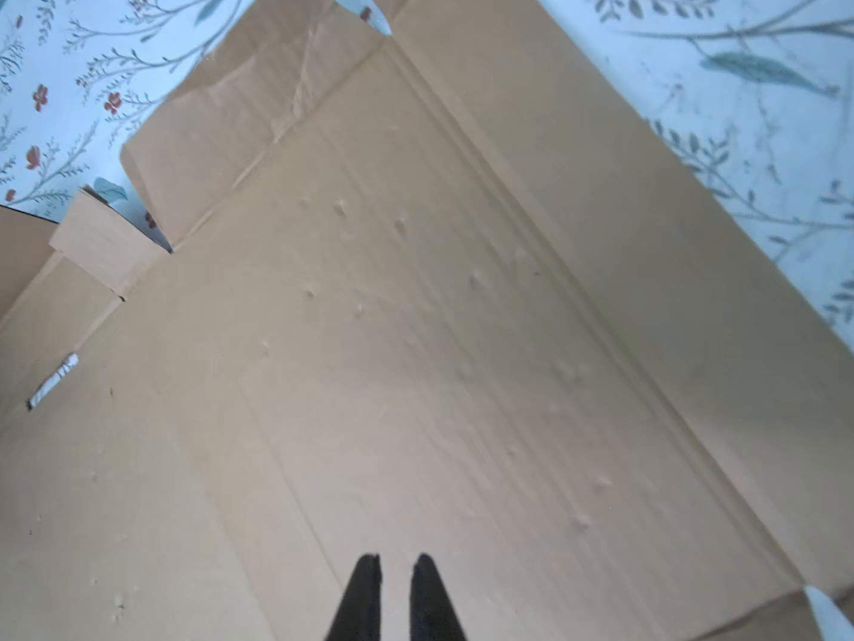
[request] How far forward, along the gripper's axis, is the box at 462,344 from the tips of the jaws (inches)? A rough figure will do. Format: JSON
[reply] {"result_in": 4}
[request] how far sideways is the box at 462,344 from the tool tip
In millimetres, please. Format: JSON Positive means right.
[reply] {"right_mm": 32}
